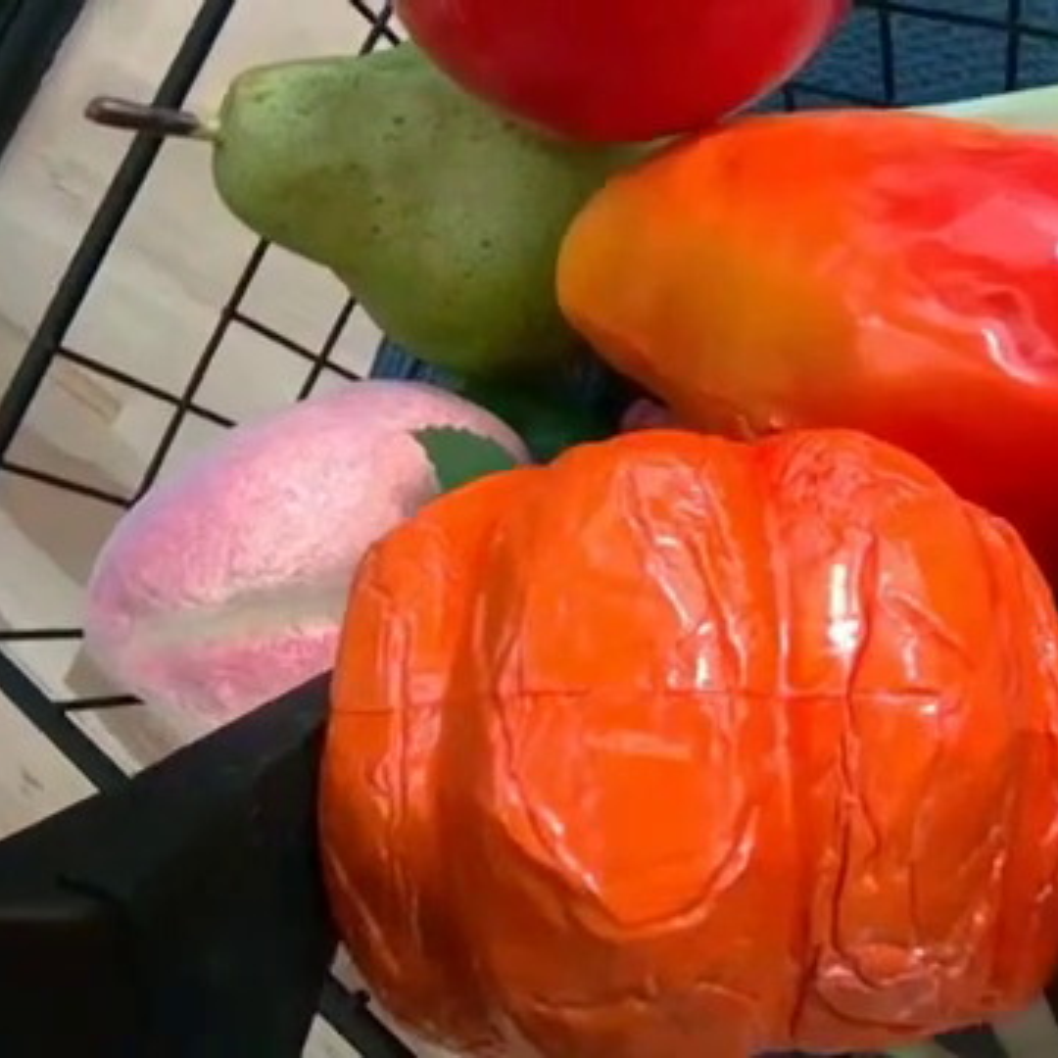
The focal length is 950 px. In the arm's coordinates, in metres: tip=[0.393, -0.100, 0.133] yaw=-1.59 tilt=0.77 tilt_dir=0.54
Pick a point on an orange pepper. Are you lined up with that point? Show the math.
Orange pepper: pixel (709, 733)
Where the gripper would land if lowered straight down: (715, 689)
Gap right in the image ≈ 0.013 m
Gap up in the image ≈ -0.008 m
Image right, in the arm's axes = (cos(yaw), sin(yaw)) = (cos(-1.59), sin(-1.59)) = (-0.019, -1.000)
Image up, in the arm's axes = (-sin(yaw), cos(yaw)) = (1.000, -0.019)
Move = gap right * image right + gap up * image up = 0.013 * (-0.019, -1.000) + (-0.008) * (1.000, -0.019) = (-0.008, -0.013) m
Target = tip + move = (0.393, -0.100) + (-0.008, -0.013) = (0.385, -0.113) m
Distance to move = sqrt((-0.008)^2 + (-0.013)^2) = 0.015 m
Lined up (within 0.02 m)? 0.015 < 0.02, so yes
